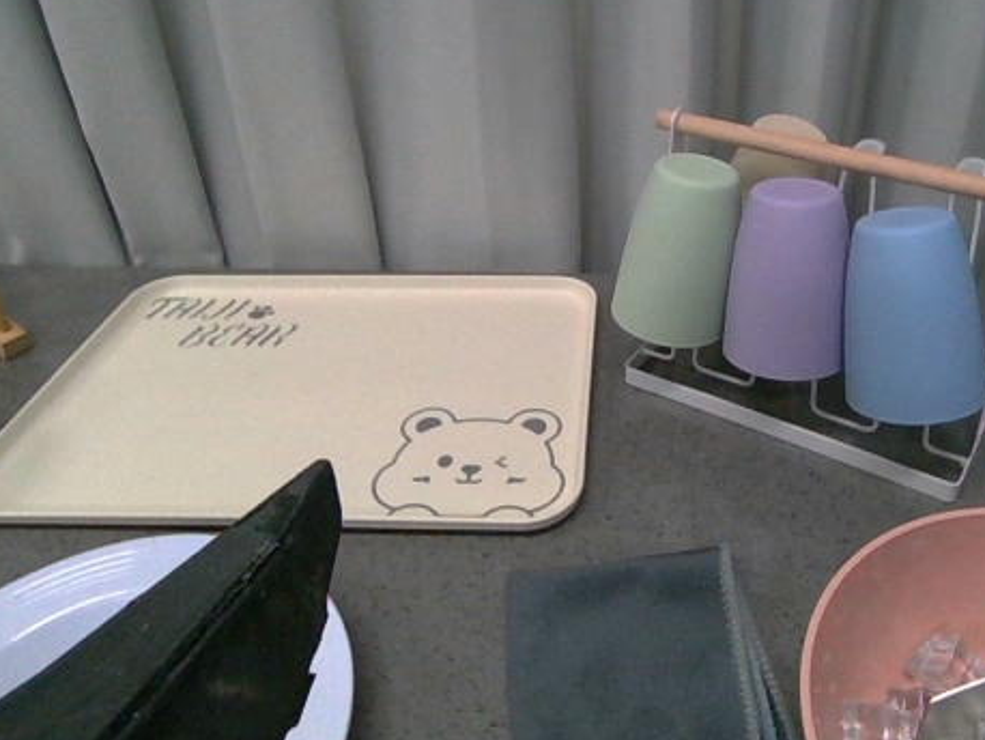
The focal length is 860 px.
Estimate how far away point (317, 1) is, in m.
0.632
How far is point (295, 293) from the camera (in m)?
0.722
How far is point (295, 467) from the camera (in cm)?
54.0
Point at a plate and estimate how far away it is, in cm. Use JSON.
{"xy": [7, 635], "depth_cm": 40.6}
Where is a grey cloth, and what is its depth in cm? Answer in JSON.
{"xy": [641, 693], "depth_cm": 39.3}
